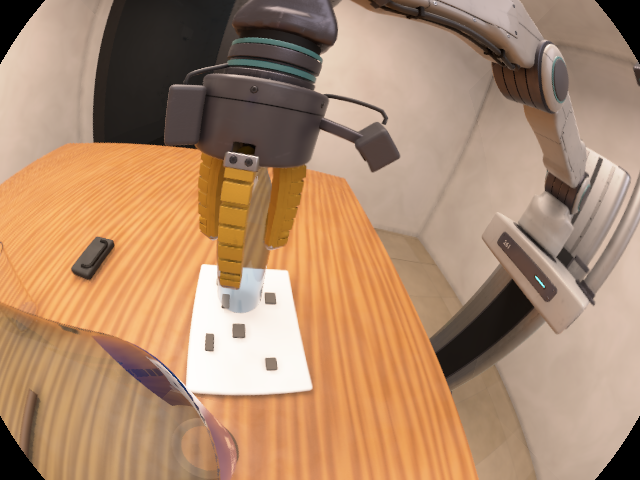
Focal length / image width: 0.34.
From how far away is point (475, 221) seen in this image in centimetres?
167.9

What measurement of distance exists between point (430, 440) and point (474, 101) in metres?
2.566

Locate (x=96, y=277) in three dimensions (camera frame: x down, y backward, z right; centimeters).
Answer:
(6.4, -23.4, -38.4)

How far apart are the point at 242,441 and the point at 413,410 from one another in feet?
0.788

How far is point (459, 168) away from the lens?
1.915 m

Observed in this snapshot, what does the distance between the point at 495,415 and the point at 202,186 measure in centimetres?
186.2

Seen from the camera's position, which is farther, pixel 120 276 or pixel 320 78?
pixel 320 78

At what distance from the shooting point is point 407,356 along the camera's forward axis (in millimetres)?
320

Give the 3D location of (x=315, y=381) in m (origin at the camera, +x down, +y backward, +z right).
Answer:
(0.190, -0.253, -0.006)

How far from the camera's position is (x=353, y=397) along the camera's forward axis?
244 millimetres

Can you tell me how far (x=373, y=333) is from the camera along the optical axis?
34.6 centimetres

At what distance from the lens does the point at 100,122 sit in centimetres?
107.5

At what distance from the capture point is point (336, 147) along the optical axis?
1.768 m

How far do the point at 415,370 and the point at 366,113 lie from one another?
1840 mm

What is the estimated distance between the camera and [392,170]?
1949 mm

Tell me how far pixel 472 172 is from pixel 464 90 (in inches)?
33.08

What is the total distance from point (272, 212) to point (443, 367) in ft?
2.999

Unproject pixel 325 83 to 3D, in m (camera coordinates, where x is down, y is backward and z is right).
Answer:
(-1.228, -1.424, 0.043)

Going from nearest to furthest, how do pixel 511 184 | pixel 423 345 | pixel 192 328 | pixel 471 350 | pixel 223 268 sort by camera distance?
pixel 223 268, pixel 192 328, pixel 423 345, pixel 471 350, pixel 511 184

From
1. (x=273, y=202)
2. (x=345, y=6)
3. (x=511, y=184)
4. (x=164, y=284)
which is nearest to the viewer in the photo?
(x=273, y=202)

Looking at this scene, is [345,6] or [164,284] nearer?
[164,284]

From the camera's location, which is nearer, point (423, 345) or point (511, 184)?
point (423, 345)

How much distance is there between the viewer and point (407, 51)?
4.136 feet
